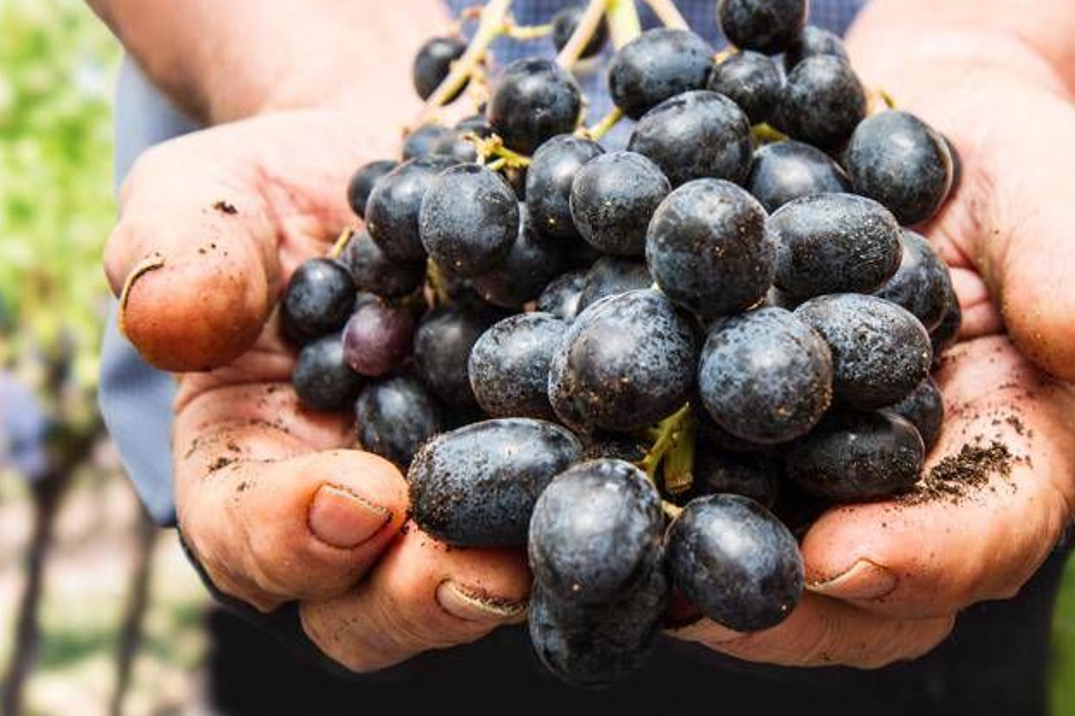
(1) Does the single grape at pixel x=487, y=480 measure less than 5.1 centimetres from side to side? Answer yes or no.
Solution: yes
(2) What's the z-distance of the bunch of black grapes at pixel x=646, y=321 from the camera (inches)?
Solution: The depth is 11.5 inches.
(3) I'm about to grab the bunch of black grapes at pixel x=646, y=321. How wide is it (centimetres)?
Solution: About 11.1 centimetres.
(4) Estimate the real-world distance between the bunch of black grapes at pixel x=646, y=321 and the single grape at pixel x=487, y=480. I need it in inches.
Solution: Approximately 1.4 inches.
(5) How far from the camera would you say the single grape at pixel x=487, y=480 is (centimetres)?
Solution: Looks like 28.9 centimetres.
